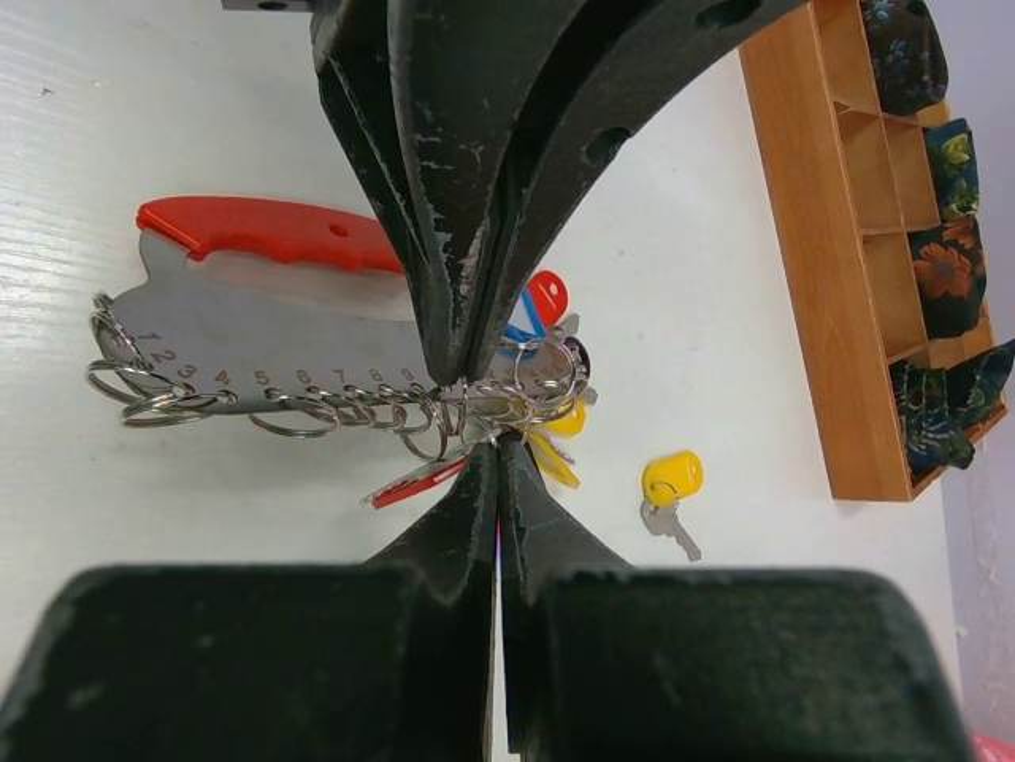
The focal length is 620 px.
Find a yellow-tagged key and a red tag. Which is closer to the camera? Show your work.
Yellow-tagged key: pixel (674, 477), depth ≈ 30.9 cm
Red tag: pixel (547, 289), depth ≈ 27.1 cm
Compare the depths: 27.1 < 30.9
Answer: red tag
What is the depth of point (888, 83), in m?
0.434
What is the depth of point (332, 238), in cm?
20.5
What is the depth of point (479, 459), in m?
0.127
